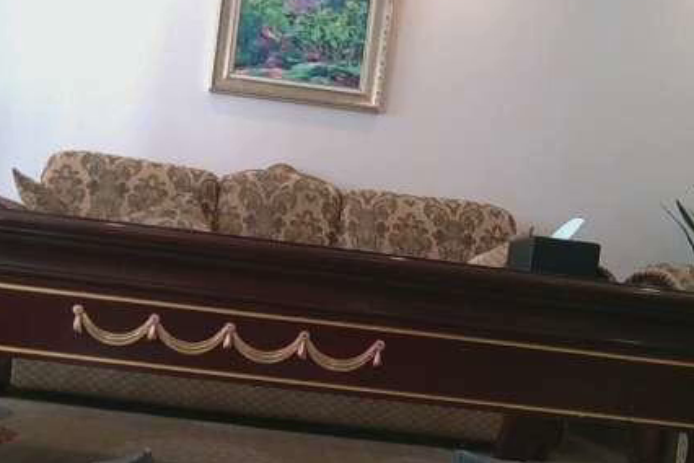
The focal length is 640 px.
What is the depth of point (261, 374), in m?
0.93
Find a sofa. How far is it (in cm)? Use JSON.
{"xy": [251, 207], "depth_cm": 271.9}
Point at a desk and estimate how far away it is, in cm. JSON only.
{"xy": [251, 271], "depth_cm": 91.7}
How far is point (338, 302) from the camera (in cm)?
93.1
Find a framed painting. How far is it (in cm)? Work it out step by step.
Location: (302, 31)
Edge pixels: (219, 20), (389, 41)
Apparent size = sqrt((389 - 219)^2 + (41 - 20)^2) = 171 px
Real size: about 80.4 cm
Distance from the camera = focal length * real size / apparent size = 640 * 80.4 / 171 = 300.9 cm
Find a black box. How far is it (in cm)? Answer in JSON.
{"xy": [554, 253], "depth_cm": 111.5}
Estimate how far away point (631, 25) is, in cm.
301.6
